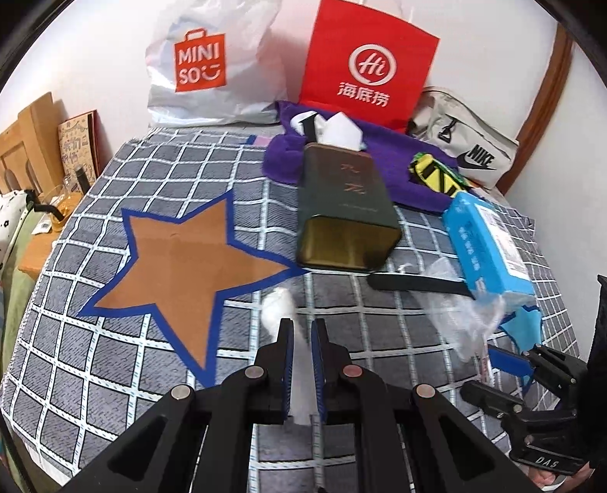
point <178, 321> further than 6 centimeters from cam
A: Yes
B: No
A
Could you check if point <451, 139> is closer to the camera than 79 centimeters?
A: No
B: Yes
B
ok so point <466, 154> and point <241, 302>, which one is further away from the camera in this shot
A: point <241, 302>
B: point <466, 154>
B
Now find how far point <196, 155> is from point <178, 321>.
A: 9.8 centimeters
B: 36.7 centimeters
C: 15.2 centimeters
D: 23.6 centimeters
D
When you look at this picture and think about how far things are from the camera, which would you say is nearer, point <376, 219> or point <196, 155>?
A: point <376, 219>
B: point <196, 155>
A
